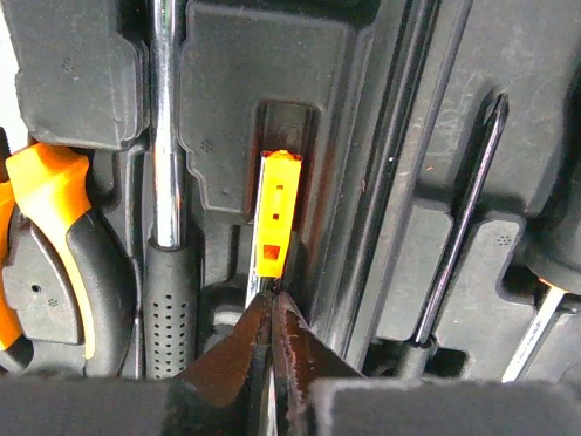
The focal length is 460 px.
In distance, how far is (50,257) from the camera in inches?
5.80

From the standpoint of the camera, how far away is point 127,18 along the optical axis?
0.111m

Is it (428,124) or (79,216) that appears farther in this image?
(79,216)

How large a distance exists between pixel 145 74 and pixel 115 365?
10.6 cm

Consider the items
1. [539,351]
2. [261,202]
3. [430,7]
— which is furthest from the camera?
[539,351]

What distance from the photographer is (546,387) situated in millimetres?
34

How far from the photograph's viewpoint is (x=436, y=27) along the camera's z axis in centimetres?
10.1

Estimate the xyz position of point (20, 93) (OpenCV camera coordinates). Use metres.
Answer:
(-0.070, -0.032, 0.117)

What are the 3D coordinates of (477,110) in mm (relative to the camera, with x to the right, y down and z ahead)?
(50, -28, 125)

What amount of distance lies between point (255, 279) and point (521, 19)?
0.099 m

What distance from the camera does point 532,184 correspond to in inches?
5.29

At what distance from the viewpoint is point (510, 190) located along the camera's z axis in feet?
0.443

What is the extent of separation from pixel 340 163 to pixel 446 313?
6.5 cm

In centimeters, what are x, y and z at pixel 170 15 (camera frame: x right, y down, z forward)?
(-2.9, -4.9, 11.2)

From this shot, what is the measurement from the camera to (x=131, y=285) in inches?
6.12

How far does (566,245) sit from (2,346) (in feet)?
0.618

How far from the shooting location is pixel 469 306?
0.476 feet

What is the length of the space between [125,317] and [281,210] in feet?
0.236

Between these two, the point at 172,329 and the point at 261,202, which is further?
the point at 172,329

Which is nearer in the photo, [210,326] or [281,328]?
[281,328]

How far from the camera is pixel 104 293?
0.147 meters

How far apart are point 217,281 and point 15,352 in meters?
0.083

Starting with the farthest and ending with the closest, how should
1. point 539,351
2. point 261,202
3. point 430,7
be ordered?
1. point 539,351
2. point 261,202
3. point 430,7
